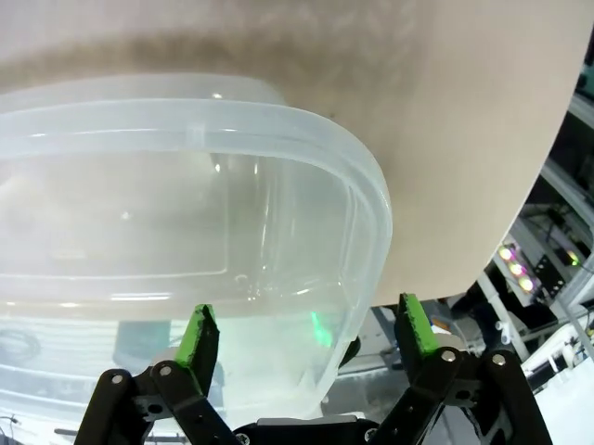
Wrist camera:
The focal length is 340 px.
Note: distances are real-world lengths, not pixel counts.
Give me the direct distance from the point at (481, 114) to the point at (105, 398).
232 millimetres
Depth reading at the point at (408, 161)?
196 millimetres
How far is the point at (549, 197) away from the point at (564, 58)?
1374 millimetres
